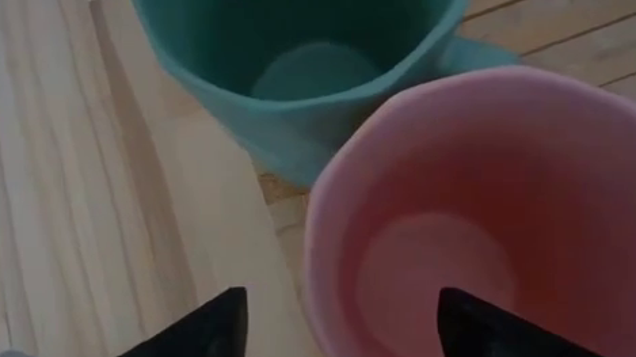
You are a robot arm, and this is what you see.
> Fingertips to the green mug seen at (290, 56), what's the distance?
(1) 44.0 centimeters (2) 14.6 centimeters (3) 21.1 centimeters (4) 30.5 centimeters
(2) 14.6 centimeters
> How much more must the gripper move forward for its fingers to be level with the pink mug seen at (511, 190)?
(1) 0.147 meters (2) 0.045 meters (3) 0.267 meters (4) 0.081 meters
(2) 0.045 meters
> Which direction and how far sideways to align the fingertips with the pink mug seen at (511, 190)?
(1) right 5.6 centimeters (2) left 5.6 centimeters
(1) right 5.6 centimeters
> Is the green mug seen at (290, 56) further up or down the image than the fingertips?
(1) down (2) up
(2) up
